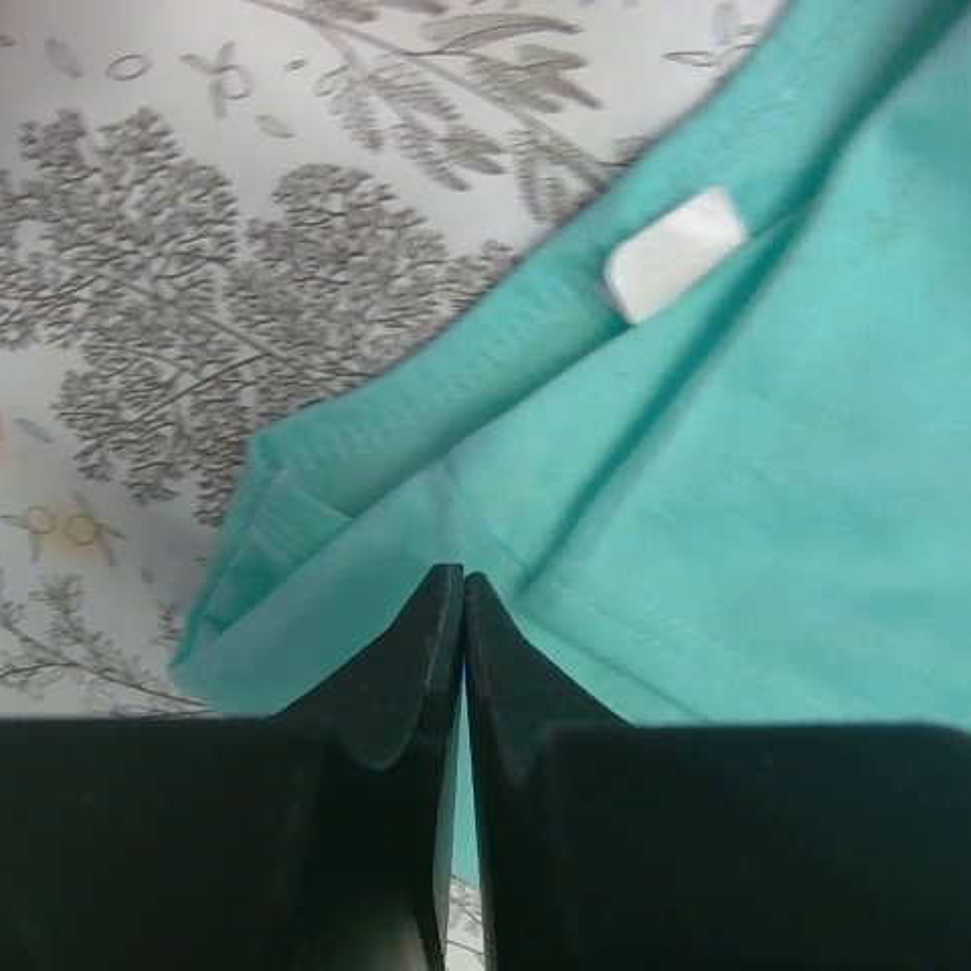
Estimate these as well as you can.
Measured from the camera, the white label is 14.8 cm away.
The cloth @ [820, 494] sits 16.1 cm from the camera.
From the image, the width of the white label is estimated at 1.3 cm.
The maximum extent of the white label is roughly 2.7 cm.
